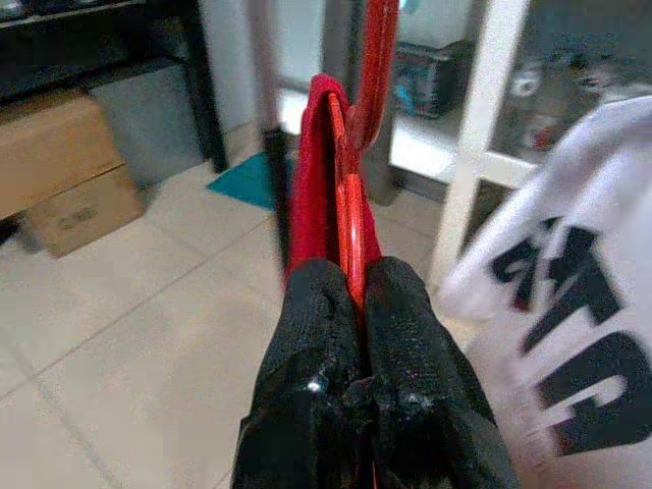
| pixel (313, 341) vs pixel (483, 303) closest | Pixel (313, 341). |
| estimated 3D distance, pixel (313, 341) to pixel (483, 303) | 44 centimetres. |
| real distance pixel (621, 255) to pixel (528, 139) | 60 centimetres. |
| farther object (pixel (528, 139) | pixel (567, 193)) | Pixel (528, 139). |
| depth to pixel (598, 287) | 30 centimetres. |
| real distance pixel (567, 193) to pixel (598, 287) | 9 centimetres. |
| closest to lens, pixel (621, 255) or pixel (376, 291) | Pixel (376, 291). |
